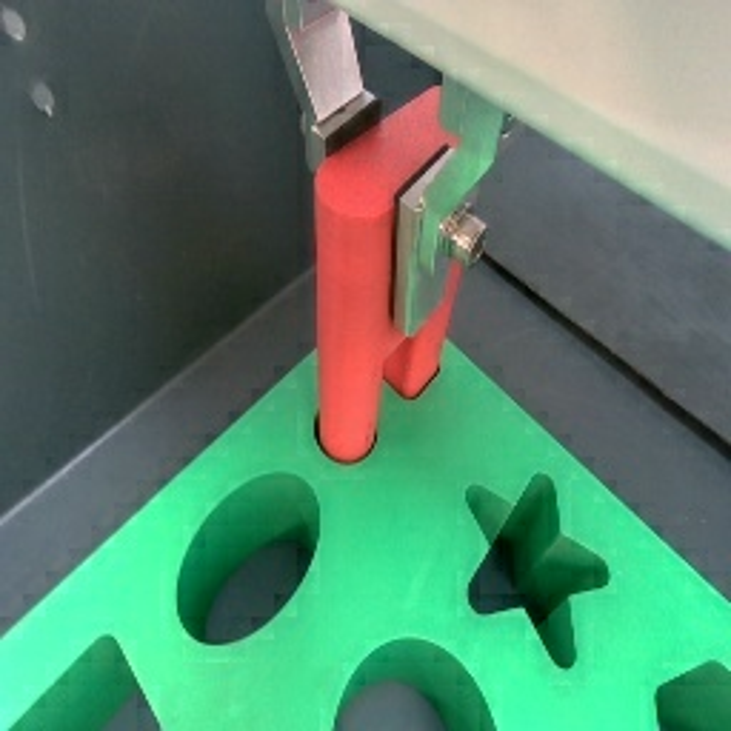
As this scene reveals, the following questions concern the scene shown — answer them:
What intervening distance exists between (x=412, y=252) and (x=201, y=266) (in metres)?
0.163

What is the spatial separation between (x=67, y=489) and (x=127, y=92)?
0.462 feet

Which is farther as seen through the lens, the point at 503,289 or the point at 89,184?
the point at 503,289

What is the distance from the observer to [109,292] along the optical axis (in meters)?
0.211

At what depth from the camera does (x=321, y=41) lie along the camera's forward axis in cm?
11.4

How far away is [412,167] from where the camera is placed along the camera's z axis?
0.118 metres

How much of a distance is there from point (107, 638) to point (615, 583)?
0.177m

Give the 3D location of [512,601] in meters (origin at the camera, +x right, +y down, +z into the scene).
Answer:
(0.072, 0.082, 0.206)

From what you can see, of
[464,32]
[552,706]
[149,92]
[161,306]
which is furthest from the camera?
[161,306]

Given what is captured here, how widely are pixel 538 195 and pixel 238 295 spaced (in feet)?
0.671

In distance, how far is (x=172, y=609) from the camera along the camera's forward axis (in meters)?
0.145

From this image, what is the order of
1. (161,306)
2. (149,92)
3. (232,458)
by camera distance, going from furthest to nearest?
(161,306) → (149,92) → (232,458)

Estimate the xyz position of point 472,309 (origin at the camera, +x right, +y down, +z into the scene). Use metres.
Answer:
(0.077, -0.028, 0.298)

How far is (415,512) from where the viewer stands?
17.0 cm

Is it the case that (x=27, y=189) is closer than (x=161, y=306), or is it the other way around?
(x=27, y=189)

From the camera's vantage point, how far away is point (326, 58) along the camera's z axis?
116 millimetres

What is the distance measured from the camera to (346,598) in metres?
0.152

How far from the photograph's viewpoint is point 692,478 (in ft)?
0.820

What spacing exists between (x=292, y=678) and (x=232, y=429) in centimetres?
7.4

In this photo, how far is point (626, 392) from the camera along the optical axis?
276 millimetres

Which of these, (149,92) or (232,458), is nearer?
(232,458)

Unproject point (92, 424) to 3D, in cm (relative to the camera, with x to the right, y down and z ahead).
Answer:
(-13.3, 2.2, 22.2)

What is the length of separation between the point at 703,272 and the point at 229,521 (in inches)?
11.03
